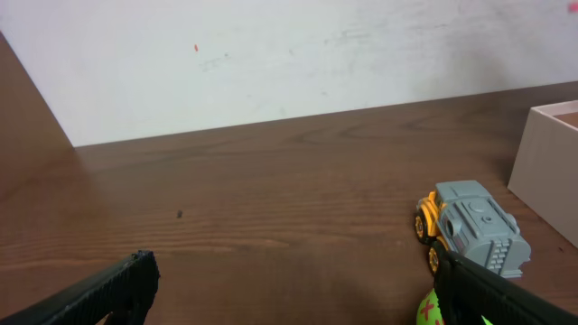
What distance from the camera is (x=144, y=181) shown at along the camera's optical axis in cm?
48.4

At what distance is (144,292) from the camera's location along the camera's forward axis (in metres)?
0.090

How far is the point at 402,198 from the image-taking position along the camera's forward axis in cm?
35.7

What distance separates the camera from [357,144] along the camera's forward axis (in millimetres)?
481

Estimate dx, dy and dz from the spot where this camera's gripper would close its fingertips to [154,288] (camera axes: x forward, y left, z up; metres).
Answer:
(0.002, 0.045, -0.008)

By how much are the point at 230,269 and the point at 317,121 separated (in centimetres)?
35.4

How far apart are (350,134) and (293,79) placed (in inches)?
6.17

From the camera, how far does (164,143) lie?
601mm

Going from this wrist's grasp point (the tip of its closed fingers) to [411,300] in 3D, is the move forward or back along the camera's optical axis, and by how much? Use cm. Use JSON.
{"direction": "forward", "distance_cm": 15.3}

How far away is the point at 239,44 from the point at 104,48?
0.825ft

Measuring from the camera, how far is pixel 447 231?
0.241 meters

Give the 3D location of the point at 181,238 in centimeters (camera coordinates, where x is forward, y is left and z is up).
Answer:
(35.5, 13.4, -9.2)

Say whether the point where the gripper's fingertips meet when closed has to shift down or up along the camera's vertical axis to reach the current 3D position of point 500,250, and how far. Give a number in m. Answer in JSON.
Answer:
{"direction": "down", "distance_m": 0.030}

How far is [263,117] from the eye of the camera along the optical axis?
0.606 meters

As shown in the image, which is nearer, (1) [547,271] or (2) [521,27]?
(1) [547,271]

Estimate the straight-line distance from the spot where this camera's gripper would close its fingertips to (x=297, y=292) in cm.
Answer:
19.6

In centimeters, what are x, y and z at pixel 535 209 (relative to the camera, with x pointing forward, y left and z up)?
(30.4, -25.5, -4.9)

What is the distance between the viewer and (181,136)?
0.619m

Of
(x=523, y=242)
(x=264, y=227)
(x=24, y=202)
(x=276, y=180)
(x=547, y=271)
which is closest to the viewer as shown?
(x=523, y=242)

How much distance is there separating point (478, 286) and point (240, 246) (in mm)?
281

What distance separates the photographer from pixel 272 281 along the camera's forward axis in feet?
0.934

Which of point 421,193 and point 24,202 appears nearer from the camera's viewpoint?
point 421,193

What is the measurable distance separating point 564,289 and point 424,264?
104mm

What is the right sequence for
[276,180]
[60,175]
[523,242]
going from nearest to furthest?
[523,242], [276,180], [60,175]

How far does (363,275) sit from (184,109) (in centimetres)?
48.2

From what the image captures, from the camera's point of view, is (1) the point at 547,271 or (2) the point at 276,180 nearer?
(1) the point at 547,271

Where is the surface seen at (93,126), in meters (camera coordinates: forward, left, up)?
(0.621, 0.423, 0.078)
